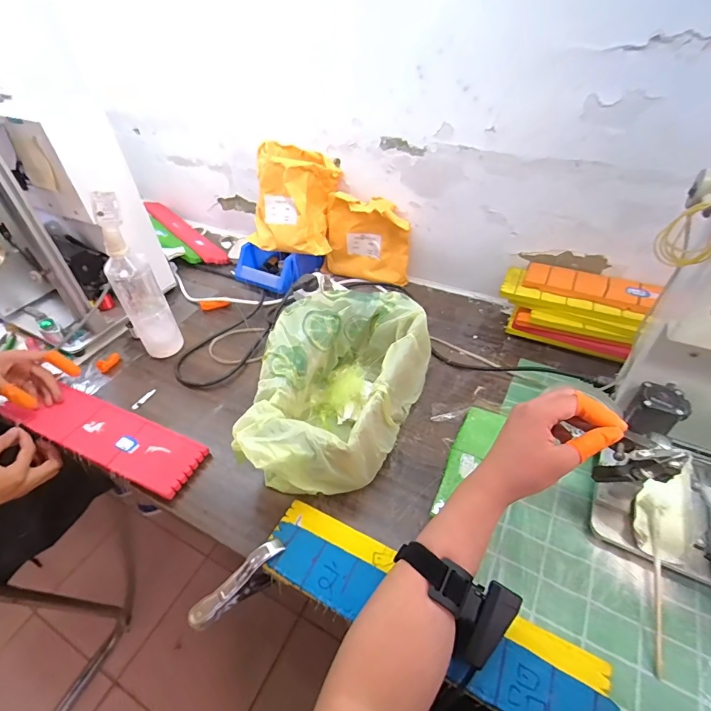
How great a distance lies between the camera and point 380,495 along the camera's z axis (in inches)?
20.03

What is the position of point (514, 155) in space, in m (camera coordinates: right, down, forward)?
(0.238, -0.300, 0.606)

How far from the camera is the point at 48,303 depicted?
78.9 cm

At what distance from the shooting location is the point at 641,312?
57.4 cm

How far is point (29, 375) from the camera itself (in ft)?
2.05

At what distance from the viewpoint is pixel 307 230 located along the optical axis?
29.65 inches

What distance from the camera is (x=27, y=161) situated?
2.055 ft

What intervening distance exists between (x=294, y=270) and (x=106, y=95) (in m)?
0.61

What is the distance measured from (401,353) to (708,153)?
18.83 inches

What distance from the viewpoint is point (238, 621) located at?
0.99m

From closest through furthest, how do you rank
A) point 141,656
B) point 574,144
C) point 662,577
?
point 662,577
point 574,144
point 141,656

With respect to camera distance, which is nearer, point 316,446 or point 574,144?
point 316,446

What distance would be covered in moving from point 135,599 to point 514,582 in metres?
1.00

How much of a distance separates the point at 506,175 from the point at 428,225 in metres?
0.16

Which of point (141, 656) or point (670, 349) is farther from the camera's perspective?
point (141, 656)

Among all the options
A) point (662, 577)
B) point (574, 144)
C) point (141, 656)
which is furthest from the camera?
point (141, 656)

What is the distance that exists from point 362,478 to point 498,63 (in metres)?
0.58

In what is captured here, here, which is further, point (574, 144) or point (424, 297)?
point (424, 297)

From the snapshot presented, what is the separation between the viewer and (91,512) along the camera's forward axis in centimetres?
114.7

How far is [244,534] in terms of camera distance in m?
0.48

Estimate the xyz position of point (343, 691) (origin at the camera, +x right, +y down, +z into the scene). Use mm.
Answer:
(-9, 259, 311)

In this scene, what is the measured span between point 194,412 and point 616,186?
2.221 ft

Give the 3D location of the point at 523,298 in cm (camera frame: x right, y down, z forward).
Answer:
(26.5, -9.0, 63.6)
